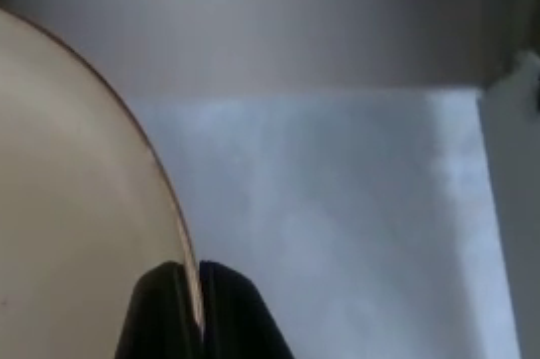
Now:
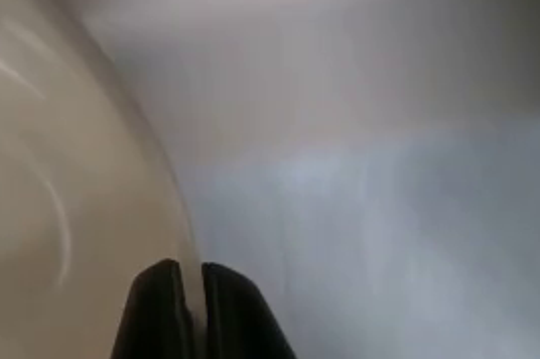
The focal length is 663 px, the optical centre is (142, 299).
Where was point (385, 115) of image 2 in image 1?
[275, 78]
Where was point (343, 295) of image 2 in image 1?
[224, 243]
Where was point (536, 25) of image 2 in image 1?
[412, 10]
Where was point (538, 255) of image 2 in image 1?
[396, 222]
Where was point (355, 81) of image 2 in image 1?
[251, 42]
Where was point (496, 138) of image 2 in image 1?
[372, 112]
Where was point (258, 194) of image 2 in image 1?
[156, 141]
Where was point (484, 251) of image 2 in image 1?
[351, 214]
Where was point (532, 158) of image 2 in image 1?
[401, 134]
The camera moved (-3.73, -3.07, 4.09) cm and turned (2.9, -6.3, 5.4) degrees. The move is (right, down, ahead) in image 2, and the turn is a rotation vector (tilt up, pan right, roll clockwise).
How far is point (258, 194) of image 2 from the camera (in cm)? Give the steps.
Match in image 1: (156, 141)
Lens distortion: small
Without the rotation = (156, 141) rotated by (-2.9, 6.3, -5.4) degrees = (215, 171)
Disparity in x = 215 - 258 = -43 px
Pixels from centre = 215 - 142 = 73 px
Depth = (focal length * move right - pixels from centre * move ahead) / disparity = (663 * (-3.73) - 73 * 4.09) / (-43) = (-2472.99 - 298.57) / (-43) = -2771.56 / (-43) = 64.5 cm
